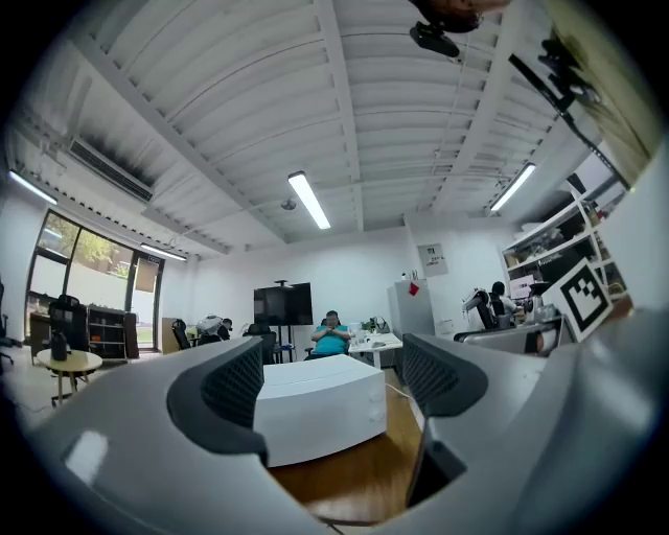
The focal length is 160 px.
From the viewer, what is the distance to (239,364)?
56mm

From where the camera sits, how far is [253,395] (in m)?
0.061

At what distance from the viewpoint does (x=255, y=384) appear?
0.065 meters

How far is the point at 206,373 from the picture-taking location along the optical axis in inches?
1.47
